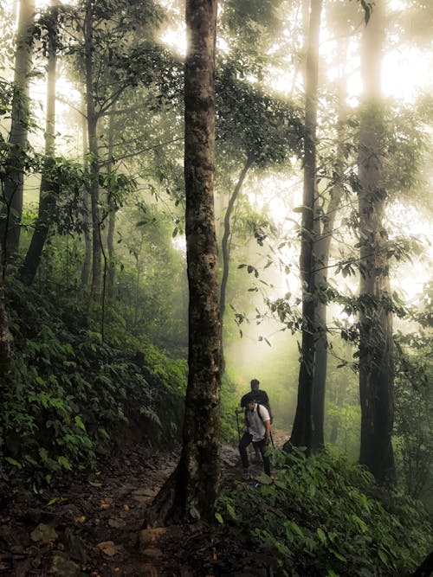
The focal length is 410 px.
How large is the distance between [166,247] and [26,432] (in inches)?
570

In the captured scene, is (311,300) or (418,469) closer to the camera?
(311,300)

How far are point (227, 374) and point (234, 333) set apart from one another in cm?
301

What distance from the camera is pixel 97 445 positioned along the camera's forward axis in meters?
6.21

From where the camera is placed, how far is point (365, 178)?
12102mm

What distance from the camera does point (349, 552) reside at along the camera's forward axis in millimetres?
4082

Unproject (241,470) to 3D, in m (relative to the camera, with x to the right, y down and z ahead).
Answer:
(0.46, 3.40, 7.65)

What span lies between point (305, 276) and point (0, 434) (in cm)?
616

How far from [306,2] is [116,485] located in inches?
704

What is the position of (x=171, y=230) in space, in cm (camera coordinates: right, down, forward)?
(-206, -268, 1888)

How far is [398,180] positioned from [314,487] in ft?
33.5

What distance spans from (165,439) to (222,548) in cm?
431

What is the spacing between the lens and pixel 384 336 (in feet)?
32.3

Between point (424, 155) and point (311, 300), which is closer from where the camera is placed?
point (311, 300)

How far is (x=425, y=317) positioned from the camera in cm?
1305

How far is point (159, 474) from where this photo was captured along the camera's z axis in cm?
658

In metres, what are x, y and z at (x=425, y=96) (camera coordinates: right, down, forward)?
(5.86, -5.38, 11.44)

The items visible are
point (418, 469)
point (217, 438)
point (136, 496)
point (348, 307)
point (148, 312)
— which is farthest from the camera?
point (148, 312)

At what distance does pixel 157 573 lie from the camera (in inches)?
141

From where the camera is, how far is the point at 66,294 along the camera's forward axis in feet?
31.7

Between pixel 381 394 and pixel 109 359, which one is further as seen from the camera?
pixel 381 394

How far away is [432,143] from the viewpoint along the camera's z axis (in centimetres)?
1363

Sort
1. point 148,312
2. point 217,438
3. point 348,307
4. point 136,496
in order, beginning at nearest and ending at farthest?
point 217,438, point 136,496, point 348,307, point 148,312
